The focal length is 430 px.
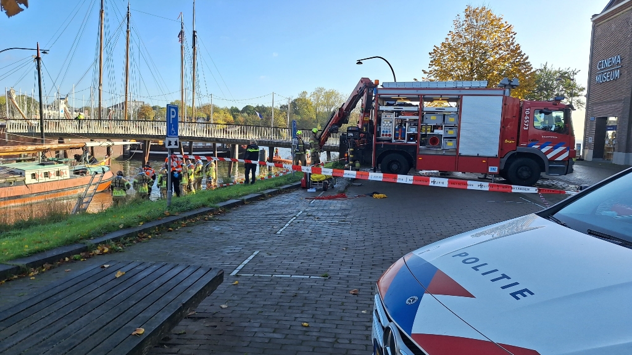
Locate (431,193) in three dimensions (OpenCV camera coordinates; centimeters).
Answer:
(384, 54, 1412)

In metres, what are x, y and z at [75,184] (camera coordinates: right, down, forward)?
(-12.43, 0.37, 22.03)

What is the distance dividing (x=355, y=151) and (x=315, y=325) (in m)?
13.3

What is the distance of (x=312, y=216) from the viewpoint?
983cm

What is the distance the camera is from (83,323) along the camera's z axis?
2.82 m

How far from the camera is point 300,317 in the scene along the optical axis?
422cm

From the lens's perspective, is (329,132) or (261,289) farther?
(329,132)

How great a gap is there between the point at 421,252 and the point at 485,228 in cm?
66

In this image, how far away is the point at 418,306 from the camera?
2039mm

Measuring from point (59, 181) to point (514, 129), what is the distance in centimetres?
2049

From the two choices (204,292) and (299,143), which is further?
(299,143)

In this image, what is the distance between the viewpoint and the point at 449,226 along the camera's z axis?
8.66 m

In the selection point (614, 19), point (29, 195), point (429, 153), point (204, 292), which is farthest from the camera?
point (614, 19)

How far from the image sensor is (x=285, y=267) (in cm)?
585

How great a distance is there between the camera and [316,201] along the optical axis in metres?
12.3

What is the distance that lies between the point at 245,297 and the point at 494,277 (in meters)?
3.23

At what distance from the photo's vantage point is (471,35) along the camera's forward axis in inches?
1078

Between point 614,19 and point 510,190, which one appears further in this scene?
point 614,19

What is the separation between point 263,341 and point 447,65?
90.4ft

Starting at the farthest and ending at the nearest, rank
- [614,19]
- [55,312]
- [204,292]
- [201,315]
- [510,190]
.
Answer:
[614,19] → [510,190] → [201,315] → [204,292] → [55,312]

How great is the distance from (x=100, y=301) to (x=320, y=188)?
11871 millimetres

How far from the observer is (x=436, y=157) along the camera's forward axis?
15281 millimetres

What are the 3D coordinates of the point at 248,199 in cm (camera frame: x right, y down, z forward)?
(-190, 63, 1196)
